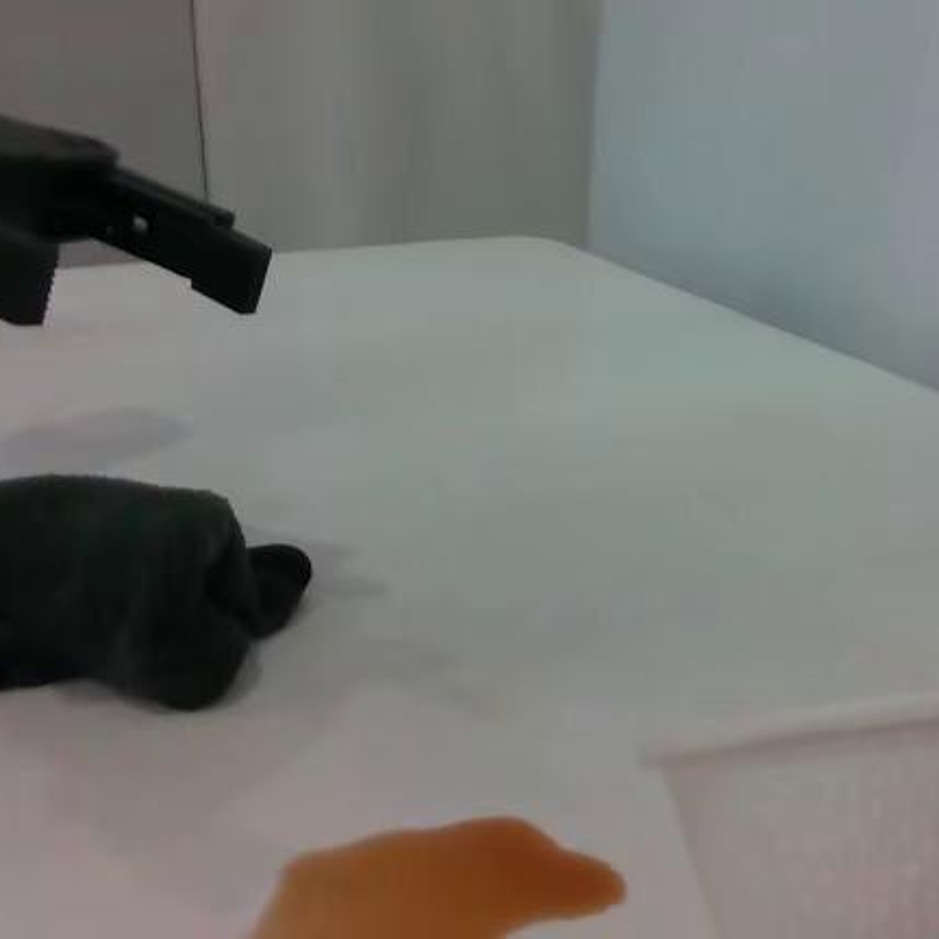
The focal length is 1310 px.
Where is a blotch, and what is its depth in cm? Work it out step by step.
Position in the image: (440, 879)
Endpoints: (279, 878), (622, 878)
Apparent size = 622 - 279 = 343 px
Actual size: about 7.0 cm
Distance = focal length * actual size / apparent size = 1310 * 7.0 / 343 = 26.7 cm
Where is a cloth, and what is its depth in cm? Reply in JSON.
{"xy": [88, 603], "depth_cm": 32.9}
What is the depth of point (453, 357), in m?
0.606
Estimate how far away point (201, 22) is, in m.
1.760
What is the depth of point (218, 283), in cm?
35.5
